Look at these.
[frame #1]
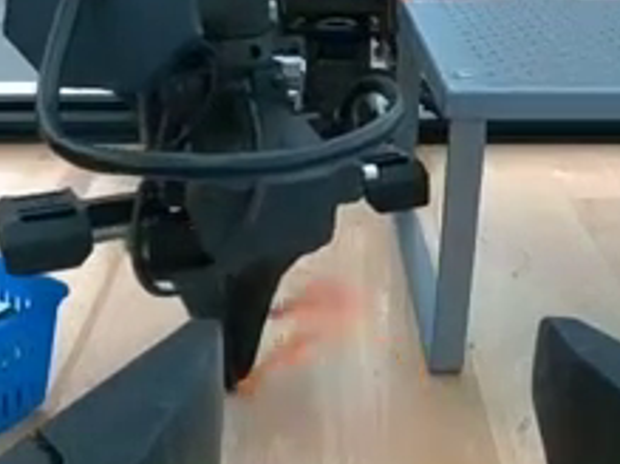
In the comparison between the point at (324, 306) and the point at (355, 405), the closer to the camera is the point at (355, 405).
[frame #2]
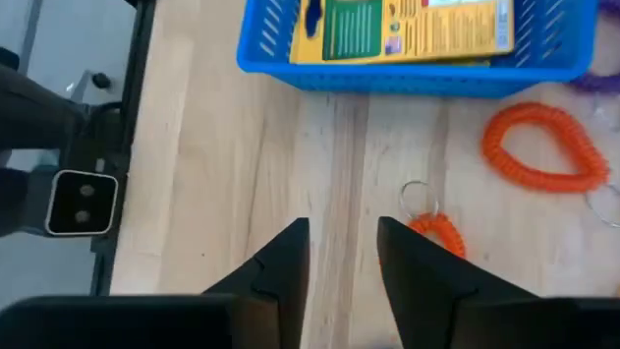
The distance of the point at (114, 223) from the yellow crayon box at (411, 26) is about 24.5 cm.
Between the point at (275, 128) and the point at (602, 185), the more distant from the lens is the point at (275, 128).
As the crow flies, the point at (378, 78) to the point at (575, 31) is 8.1 cm.
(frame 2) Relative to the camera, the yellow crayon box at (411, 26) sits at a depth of 17.0 cm.
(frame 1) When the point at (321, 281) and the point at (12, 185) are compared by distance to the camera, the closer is the point at (321, 281).
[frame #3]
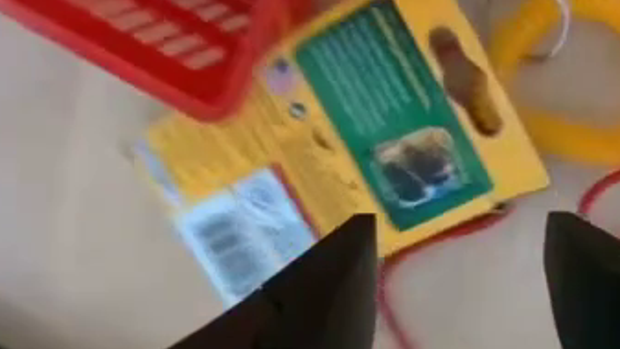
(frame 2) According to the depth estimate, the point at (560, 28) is 13.1 cm from the camera.
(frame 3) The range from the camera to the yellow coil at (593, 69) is 14.9 cm.
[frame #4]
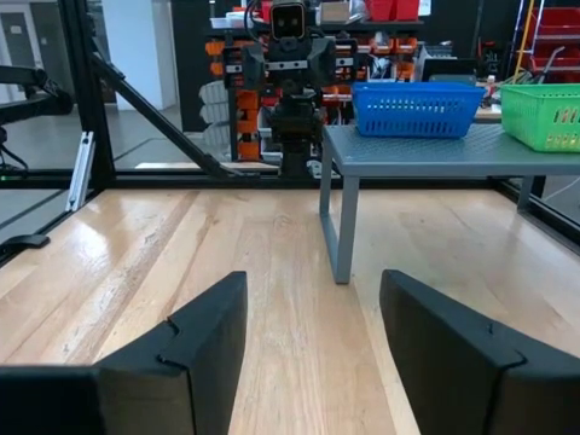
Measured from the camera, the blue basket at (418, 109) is 46.0 cm away.
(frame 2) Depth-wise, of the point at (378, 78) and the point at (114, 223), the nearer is the point at (378, 78).
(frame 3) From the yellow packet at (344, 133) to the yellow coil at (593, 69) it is 7.1 cm.
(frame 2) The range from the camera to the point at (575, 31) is 12.3 cm.
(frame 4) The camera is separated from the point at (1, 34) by 369.7 cm.
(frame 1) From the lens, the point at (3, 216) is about 35.2 cm away.
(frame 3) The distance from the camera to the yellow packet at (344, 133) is 17.2 cm.
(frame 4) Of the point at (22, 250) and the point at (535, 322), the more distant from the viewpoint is the point at (22, 250).
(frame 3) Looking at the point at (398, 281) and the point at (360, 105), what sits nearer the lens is the point at (360, 105).
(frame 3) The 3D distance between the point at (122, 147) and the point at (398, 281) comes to 10.5 cm.
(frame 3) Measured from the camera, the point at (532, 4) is 14.7 cm away.
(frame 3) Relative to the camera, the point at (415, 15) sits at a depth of 15.4 cm.
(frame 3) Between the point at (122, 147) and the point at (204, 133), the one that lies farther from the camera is the point at (122, 147).
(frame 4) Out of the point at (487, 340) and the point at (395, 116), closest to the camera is the point at (487, 340).
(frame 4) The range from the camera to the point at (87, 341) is 33.6 cm.
